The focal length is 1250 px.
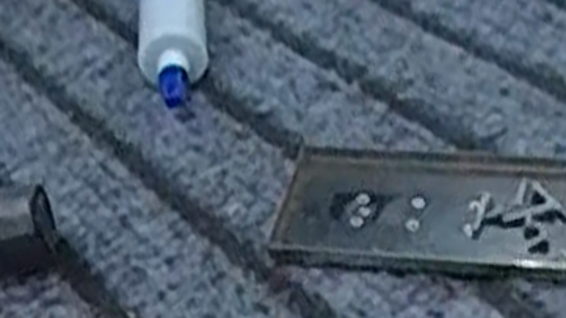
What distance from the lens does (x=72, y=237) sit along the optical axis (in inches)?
12.56

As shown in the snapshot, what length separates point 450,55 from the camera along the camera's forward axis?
375mm

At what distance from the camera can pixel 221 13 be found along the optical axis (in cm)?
40.5

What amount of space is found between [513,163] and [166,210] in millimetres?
90

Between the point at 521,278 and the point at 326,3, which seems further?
the point at 326,3

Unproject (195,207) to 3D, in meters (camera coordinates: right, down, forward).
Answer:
(-0.023, 0.013, 0.329)

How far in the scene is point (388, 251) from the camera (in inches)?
11.91

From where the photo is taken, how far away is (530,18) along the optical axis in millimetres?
385

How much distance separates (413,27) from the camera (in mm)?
392

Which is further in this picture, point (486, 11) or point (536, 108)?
point (486, 11)

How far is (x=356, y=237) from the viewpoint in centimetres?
30.9

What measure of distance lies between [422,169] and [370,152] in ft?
0.054

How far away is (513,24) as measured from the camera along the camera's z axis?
0.383 metres

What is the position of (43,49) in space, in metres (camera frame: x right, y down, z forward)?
(-0.079, -0.036, 0.410)

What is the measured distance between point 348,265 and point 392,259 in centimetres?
1.1

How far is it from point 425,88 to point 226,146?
0.197 ft

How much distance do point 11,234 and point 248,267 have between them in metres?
0.059

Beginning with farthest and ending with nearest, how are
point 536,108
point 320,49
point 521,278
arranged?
point 320,49 → point 536,108 → point 521,278

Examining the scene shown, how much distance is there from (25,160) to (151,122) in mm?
38

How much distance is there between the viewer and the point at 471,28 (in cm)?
38.4

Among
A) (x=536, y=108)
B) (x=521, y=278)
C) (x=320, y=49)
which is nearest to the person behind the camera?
(x=521, y=278)

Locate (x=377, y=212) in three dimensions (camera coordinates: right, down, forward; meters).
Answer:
(0.023, 0.013, 0.313)

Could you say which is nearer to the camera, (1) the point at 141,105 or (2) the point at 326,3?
(1) the point at 141,105
